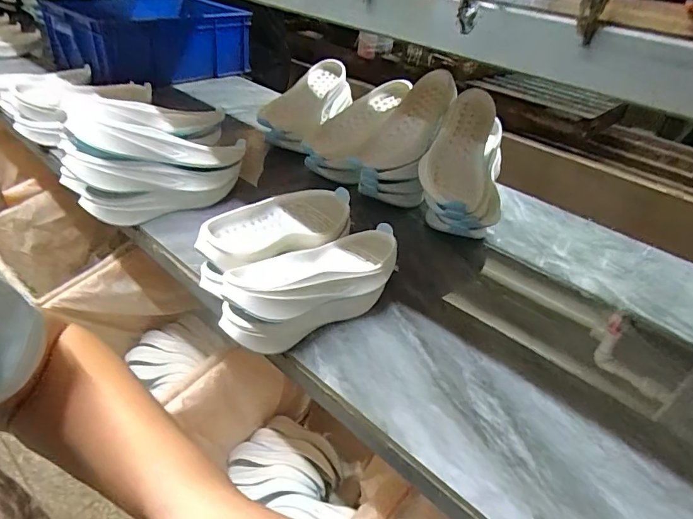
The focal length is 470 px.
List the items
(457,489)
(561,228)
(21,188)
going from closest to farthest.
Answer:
(457,489) < (561,228) < (21,188)

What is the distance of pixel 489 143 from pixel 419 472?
1.823 ft

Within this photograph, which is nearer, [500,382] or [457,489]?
[457,489]

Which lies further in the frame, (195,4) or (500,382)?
(195,4)

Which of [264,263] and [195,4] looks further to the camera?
[195,4]

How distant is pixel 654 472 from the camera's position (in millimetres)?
460

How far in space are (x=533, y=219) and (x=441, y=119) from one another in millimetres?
255

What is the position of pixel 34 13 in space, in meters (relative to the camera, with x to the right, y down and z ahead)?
(-1.111, -0.875, 1.643)

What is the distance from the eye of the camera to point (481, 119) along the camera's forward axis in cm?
78.2

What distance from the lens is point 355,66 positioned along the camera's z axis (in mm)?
2044

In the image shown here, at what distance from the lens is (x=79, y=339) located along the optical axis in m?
0.336

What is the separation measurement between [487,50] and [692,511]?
45.8 cm

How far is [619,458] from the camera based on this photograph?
47.1 centimetres

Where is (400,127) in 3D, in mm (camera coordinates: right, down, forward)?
(97, -236, 835)

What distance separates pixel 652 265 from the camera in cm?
76.0

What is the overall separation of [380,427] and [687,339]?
45.0 cm

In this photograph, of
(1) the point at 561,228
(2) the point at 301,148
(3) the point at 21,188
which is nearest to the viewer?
(1) the point at 561,228

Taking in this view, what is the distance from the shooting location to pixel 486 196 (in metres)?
0.751

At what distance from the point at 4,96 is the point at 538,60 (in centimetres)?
117.4

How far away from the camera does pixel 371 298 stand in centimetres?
58.9

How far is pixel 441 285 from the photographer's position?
2.480 ft

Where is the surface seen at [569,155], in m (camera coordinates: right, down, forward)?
(0.753, -0.350, 1.584)

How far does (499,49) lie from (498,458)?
0.380m
